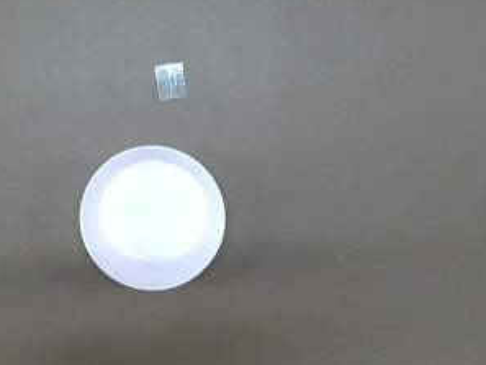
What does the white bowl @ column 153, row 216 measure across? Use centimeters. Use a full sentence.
From the image, the width of the white bowl @ column 153, row 216 is estimated at 12.7 centimeters.
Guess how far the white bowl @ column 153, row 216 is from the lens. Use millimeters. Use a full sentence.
In camera coordinates, the white bowl @ column 153, row 216 has a depth of 564 millimeters.
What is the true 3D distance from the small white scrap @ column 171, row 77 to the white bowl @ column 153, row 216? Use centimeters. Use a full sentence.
The direct distance between the small white scrap @ column 171, row 77 and the white bowl @ column 153, row 216 works out to 12.2 centimeters.
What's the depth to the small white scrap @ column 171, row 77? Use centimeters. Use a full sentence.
In camera coordinates, the small white scrap @ column 171, row 77 has a depth of 54.9 centimeters.
